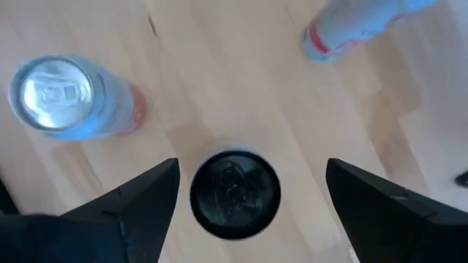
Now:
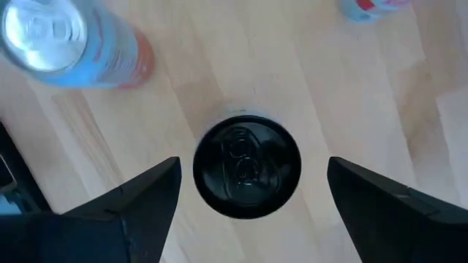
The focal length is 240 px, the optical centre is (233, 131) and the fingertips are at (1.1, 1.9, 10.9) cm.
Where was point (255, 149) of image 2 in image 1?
[241, 178]
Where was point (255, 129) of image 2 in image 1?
[239, 161]
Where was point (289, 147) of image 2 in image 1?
[270, 174]
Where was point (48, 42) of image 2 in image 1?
[60, 105]
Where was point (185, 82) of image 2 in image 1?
[175, 124]
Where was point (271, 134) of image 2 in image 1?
[253, 164]
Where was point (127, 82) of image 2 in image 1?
[124, 129]
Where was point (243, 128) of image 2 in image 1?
[229, 161]
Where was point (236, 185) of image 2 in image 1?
[227, 210]
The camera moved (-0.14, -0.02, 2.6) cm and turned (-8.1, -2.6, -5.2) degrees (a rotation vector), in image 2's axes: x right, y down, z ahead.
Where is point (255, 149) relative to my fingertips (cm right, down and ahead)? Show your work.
Same point in image 1: (241, 178)
Lens distortion: small
Without the rotation = (241, 178) rotated by (8.1, 2.6, 5.2) degrees = (249, 145)
Parallax in x = 249 - 255 = -6 px, too small to triangulate
Depth by eye ≈ 11.8 cm
Right of the camera = (x - centre x) * depth / focal length = (255 - 233) * 11.8 / 240 = 1.1 cm
Down from the camera = (y - centre y) * depth / focal length = (149 - 131) * 11.8 / 240 = 0.9 cm
Offset = (right, down, depth) - fingertips = (1.1, 0.9, 11.8) - (1.1, 1.9, 10.9) = (0.0, -1.0, 0.9) cm
Between the fingers? maybe
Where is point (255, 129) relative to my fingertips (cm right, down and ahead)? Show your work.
Same point in image 1: (239, 161)
Lens distortion: small
Without the rotation = (239, 161) rotated by (8.1, 2.6, 5.2) degrees = (249, 128)
Parallax in x = 249 - 255 = -6 px, too small to triangulate
Depth by eye ≈ 11.6 cm
Right of the camera = (x - centre x) * depth / focal length = (255 - 233) * 11.6 / 240 = 1.1 cm
Down from the camera = (y - centre y) * depth / focal length = (129 - 131) * 11.6 / 240 = -0.1 cm
Offset = (right, down, depth) - fingertips = (1.1, -0.1, 11.6) - (1.1, 1.9, 10.9) = (0.0, -2.0, 0.7) cm
Between the fingers? maybe
